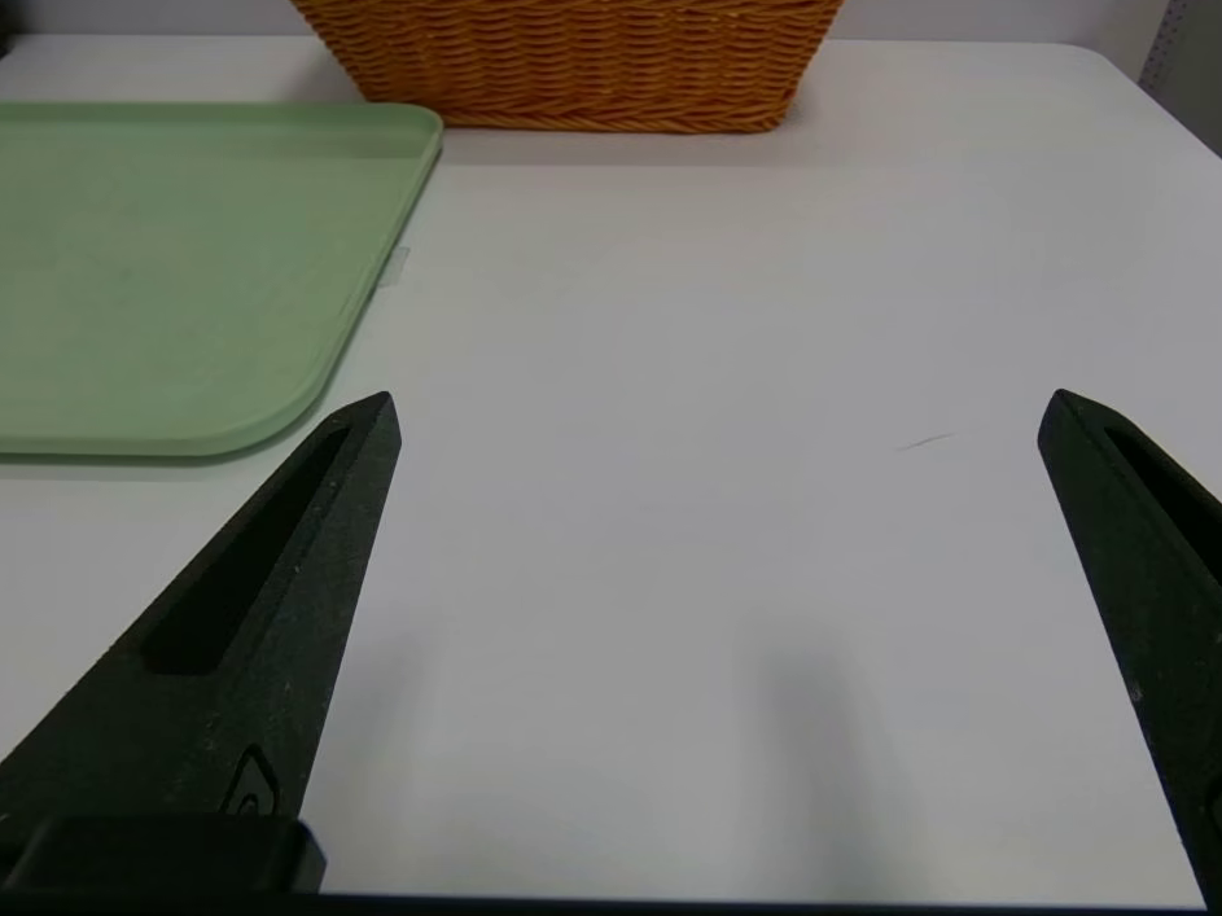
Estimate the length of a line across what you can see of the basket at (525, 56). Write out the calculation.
Actual size ≈ 23.8 cm
Edge pixels: (337, 58), (809, 58)
Size in the image = 809 − 337 = 472 px
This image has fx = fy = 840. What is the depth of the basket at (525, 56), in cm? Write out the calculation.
Depth = focal length × actual size / size in the image = 840 × 23.8 / 472 = 42.4 cm
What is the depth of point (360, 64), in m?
0.43
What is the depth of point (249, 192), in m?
0.40
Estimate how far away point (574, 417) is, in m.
0.28
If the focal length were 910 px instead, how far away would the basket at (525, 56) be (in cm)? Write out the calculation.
Depth = focal length × actual size / size in the image = 910 × 23.8 / 472 = 45.9 cm
